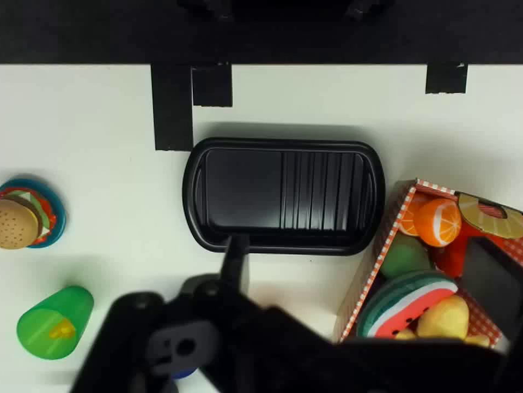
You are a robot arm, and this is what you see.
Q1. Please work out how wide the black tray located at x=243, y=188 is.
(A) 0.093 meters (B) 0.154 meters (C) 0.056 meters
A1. (B)

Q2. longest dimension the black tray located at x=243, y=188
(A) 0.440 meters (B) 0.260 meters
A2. (B)

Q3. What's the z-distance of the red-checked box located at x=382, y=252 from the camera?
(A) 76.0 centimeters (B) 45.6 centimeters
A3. (B)

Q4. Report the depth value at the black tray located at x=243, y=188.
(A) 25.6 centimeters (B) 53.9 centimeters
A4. (B)

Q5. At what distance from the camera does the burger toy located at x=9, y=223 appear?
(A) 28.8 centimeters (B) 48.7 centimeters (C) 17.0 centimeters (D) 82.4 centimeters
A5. (B)

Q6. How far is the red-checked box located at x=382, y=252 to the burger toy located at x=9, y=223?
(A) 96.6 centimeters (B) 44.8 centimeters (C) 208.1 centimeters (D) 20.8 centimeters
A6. (B)

